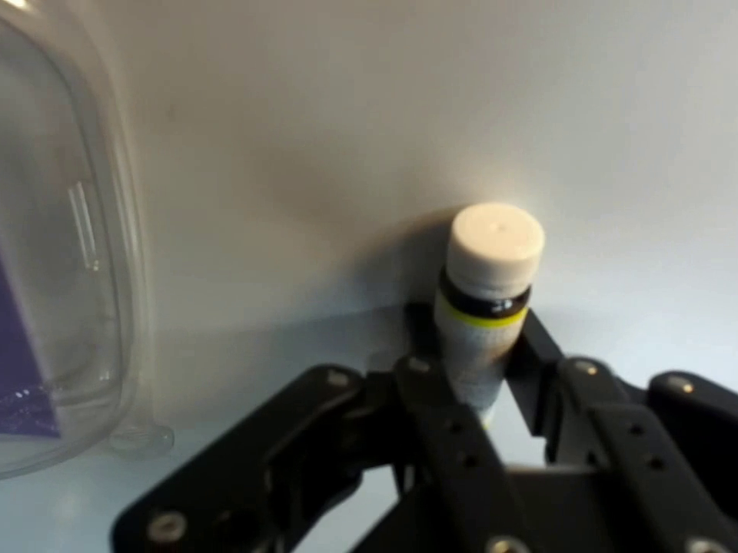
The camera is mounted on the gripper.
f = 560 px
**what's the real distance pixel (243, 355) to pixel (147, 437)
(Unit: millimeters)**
I'd say 67 millimetres.

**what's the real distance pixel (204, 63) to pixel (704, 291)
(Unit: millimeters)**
I'd say 153 millimetres.

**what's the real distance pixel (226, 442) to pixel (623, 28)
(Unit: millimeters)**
I'd say 110 millimetres.

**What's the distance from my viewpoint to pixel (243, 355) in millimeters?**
Its depth is about 184 millimetres.

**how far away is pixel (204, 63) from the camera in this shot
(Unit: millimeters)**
I'd say 114 millimetres.

